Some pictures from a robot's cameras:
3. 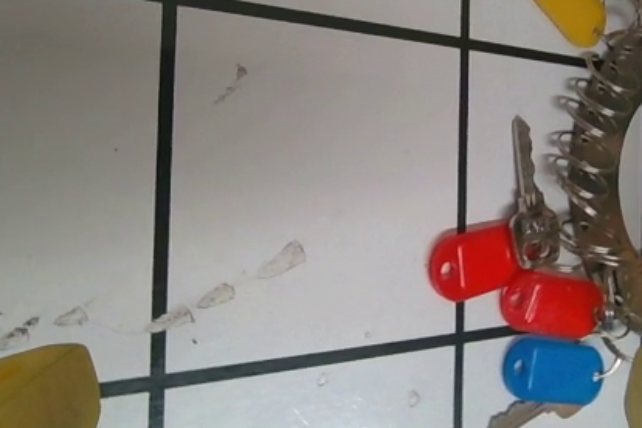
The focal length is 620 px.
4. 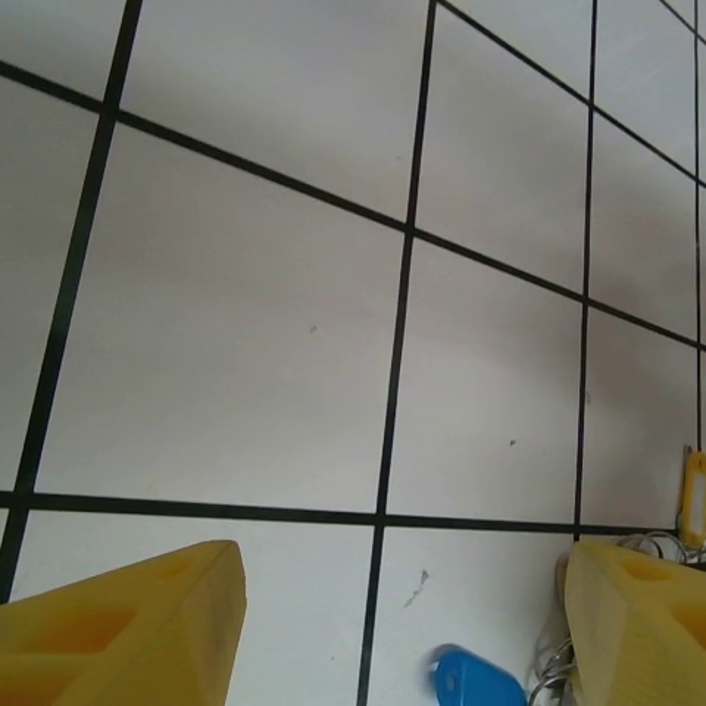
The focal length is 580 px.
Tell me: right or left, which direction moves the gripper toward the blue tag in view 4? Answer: Right
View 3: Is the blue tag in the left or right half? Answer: Right
